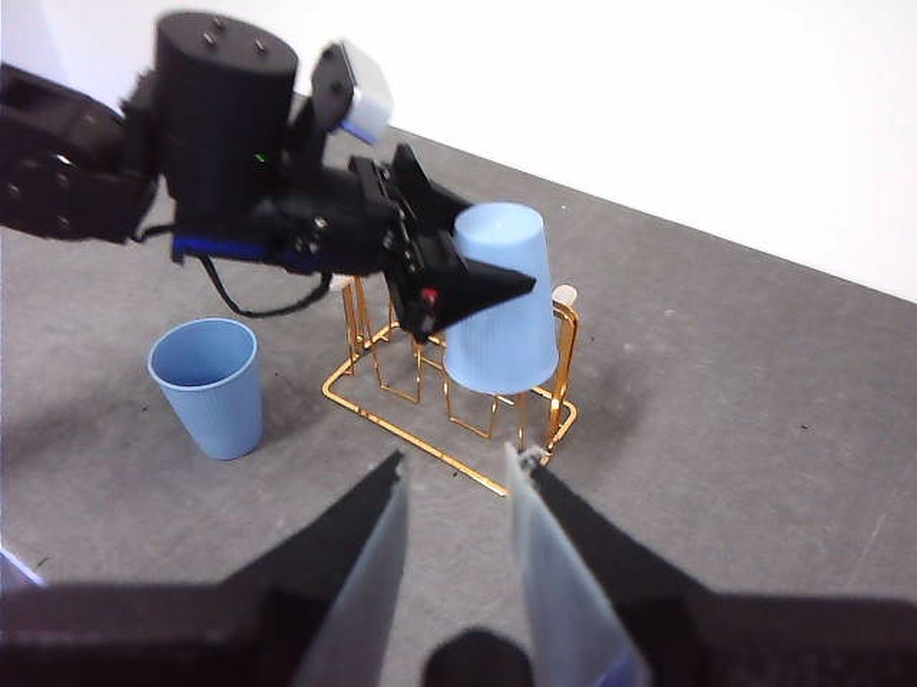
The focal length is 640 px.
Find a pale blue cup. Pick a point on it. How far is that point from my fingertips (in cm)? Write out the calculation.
Where the fingertips would meet: pixel (469, 465), depth ≈ 13.4 cm
Pale blue cup: pixel (202, 364), depth ≈ 56.0 cm
Ahead = object depth − fingertip depth = 56.0 − 13.4 = 42.6 cm
Right of the fingertips ≈ -23.1 cm
Down from the fingertips ≈ -0.6 cm
Straight-line distance = √(ahead² + right² + down²) = √(42.6² + (-23.1)² + (-0.6)²) = 48.5 cm
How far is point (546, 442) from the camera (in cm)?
59.9
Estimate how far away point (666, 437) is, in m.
0.613
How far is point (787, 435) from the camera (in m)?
0.620
